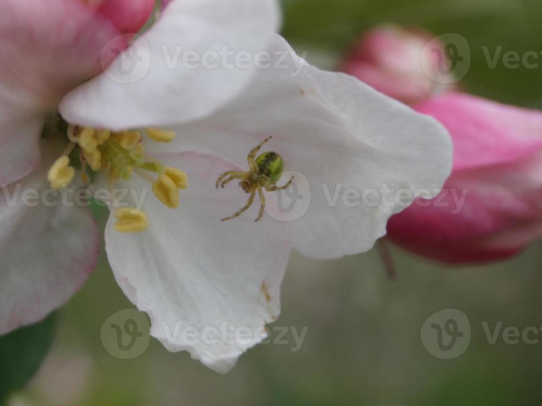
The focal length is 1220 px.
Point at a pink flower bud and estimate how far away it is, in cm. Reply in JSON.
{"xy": [490, 183], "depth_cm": 9.9}
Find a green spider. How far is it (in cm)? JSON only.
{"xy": [256, 178], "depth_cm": 9.0}
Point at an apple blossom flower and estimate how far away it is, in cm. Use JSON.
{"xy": [112, 143], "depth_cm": 9.1}
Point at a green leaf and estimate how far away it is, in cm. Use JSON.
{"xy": [446, 10], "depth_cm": 12.6}
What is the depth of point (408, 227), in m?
0.098
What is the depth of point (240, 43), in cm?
7.5
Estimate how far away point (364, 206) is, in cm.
9.0
